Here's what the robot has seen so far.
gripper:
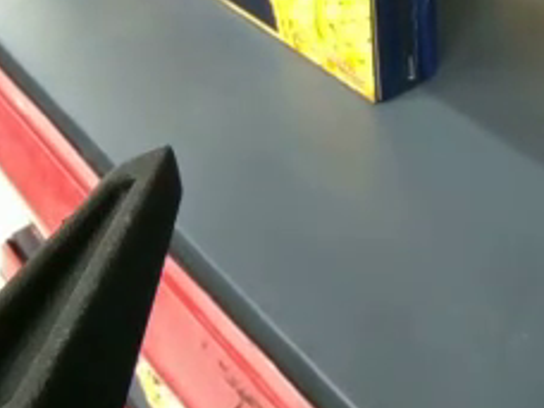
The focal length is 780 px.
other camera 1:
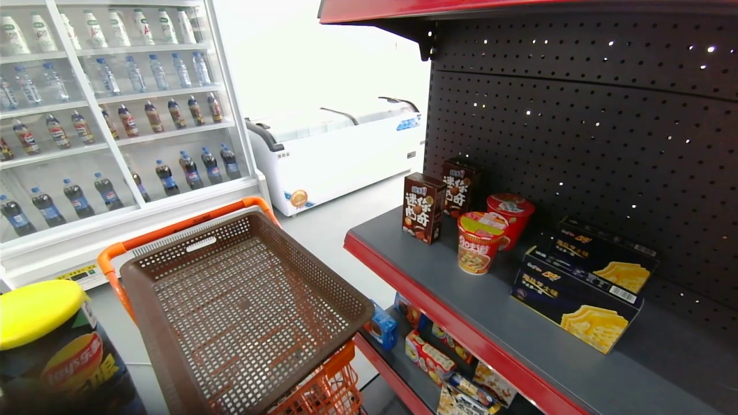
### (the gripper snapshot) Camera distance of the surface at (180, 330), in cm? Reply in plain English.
Approximately 30 centimetres.

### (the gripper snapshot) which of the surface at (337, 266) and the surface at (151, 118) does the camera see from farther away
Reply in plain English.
The surface at (151, 118) is further.

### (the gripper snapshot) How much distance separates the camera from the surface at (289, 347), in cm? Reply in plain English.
Its depth is about 26 centimetres.

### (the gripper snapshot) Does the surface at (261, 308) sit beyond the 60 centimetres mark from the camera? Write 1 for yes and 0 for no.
0

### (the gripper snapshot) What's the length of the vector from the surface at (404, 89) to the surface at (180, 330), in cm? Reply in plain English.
Somewhere around 14 centimetres.

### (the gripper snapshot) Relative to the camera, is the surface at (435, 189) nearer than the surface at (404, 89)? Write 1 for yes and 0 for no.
1

